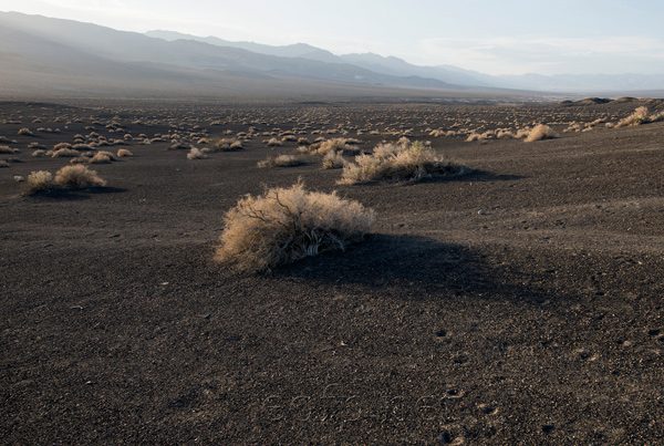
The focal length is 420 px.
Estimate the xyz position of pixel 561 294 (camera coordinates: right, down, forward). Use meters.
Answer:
(2.51, 0.79, 4.58)

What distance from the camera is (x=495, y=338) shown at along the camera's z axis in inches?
156

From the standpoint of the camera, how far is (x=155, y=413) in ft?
10.8

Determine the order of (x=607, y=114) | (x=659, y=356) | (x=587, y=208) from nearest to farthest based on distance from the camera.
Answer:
1. (x=659, y=356)
2. (x=587, y=208)
3. (x=607, y=114)

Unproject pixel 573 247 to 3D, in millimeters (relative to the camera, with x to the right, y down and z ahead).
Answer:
(3337, 336, 5781)

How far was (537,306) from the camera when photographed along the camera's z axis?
4.42m

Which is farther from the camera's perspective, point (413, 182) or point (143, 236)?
point (413, 182)

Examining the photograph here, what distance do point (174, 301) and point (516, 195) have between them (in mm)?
8141

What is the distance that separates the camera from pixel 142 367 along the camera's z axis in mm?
3967

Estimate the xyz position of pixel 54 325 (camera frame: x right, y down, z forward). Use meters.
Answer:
(-3.28, 1.22, 4.95)

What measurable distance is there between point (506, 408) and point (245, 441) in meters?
1.88

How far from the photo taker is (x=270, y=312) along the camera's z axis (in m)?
4.96

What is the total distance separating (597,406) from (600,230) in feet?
15.2

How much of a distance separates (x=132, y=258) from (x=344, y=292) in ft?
13.9

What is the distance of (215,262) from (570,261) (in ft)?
16.8

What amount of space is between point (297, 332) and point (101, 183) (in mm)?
14377

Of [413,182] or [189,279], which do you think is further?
[413,182]

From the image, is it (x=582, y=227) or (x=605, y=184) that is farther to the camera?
(x=605, y=184)

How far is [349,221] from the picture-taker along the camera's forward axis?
695 cm

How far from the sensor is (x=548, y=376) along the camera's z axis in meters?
3.33

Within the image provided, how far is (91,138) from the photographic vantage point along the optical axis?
34969mm

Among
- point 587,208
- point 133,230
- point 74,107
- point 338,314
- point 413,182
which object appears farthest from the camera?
point 74,107

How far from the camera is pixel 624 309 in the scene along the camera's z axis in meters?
4.15
